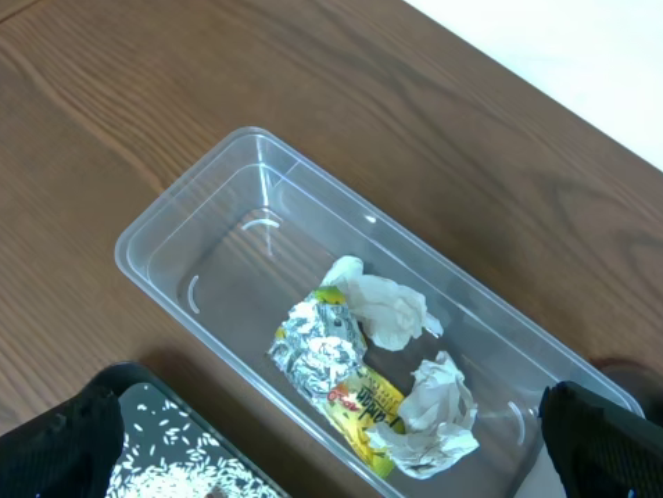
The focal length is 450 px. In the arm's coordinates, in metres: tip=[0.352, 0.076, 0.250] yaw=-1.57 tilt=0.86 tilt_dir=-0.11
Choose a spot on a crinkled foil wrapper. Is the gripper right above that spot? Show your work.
Crinkled foil wrapper: at (323, 351)
Spot straight below the gripper: (282, 429)
Offset right in the picture ≈ 0.025 m
Offset up in the picture ≈ 0.050 m
Picture right, in the arm's axes = (cos(yaw), sin(yaw)) = (cos(-1.57), sin(-1.57)) = (0.001, -1.000)
Picture up, in the arm's axes = (-sin(yaw), cos(yaw)) = (1.000, 0.001)
Move = offset right * picture right + offset up * picture up = 0.025 * (0.001, -1.000) + 0.050 * (1.000, 0.001) = (0.050, -0.025) m
New position = tip + move = (0.352, 0.076) + (0.050, -0.025) = (0.402, 0.051) m
Distance to move = sqrt(0.050^2 + (-0.025)^2) = 0.056 m
Lined up (within 0.02 m)? 0.056 >= 0.02, so no
